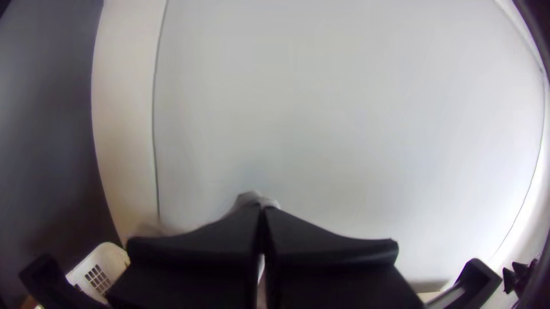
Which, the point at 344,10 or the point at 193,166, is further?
the point at 193,166

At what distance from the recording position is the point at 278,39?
46.0 cm

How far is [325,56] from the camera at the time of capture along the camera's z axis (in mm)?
440

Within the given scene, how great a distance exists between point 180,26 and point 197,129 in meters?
0.370

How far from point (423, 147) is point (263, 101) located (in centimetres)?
47.9

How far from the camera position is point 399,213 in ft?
1.613

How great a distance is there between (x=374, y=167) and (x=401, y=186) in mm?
114

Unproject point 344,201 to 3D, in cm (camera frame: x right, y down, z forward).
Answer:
(24.4, 12.8, 53.4)

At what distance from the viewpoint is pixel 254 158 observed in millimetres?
578

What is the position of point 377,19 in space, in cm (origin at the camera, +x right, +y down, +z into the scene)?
(31.0, -36.8, 35.9)

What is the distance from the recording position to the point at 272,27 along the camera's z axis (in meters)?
0.452

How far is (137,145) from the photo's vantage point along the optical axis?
2.317 feet

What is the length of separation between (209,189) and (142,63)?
21.63 inches

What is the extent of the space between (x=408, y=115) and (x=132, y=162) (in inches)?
40.28

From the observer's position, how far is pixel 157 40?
1.828ft

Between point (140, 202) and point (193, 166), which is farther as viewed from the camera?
point (140, 202)

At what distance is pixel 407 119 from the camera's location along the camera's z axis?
41.8 centimetres

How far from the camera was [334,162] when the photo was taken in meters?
0.512

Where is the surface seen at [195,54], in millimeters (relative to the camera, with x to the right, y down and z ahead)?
(-206, -328, 536)

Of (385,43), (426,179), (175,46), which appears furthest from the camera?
(175,46)

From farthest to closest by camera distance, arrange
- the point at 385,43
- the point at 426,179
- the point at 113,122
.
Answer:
the point at 113,122 > the point at 426,179 > the point at 385,43

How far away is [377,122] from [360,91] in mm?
91

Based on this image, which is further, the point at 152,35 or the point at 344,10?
the point at 152,35
